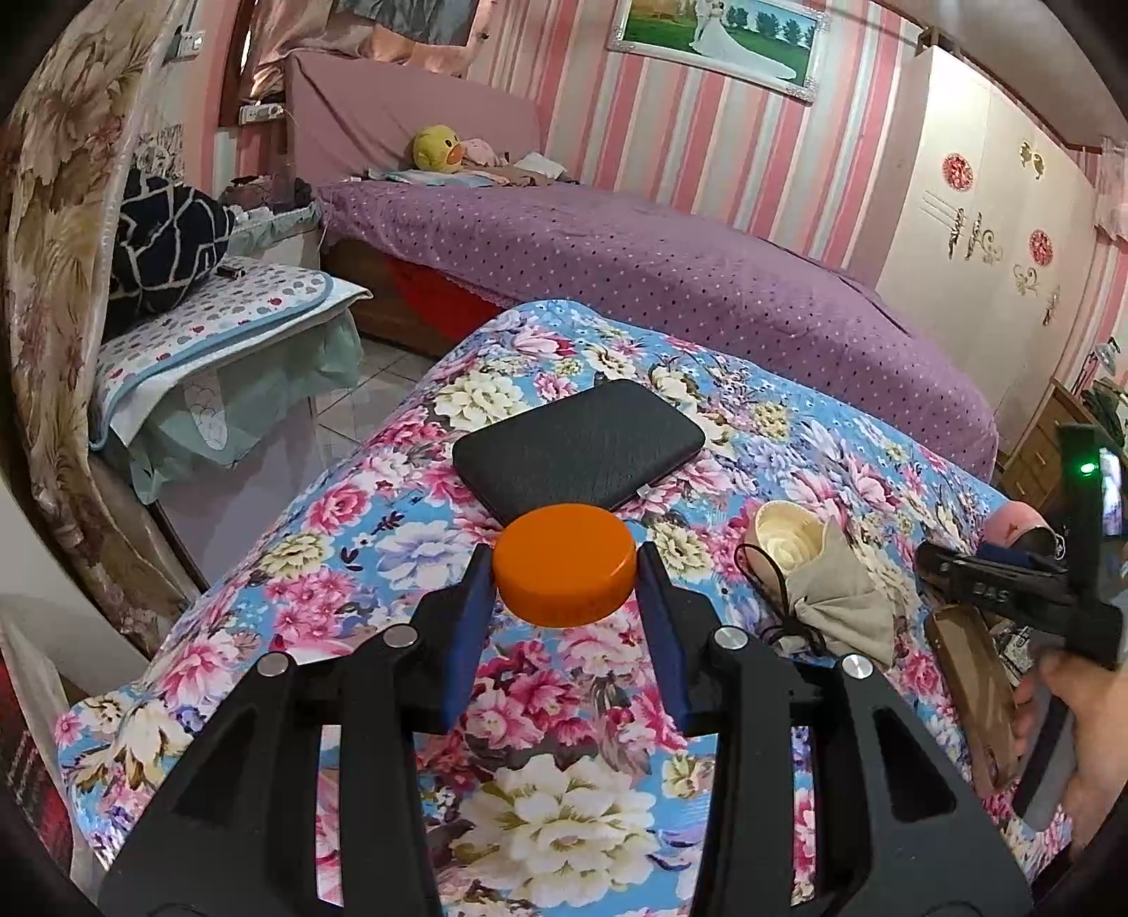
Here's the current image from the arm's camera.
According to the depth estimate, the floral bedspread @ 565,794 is 0.117 metres from the camera.
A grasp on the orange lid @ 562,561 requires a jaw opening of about 0.037 metres.
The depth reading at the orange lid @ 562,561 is 0.110 metres.
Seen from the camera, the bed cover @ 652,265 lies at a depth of 0.883 metres.
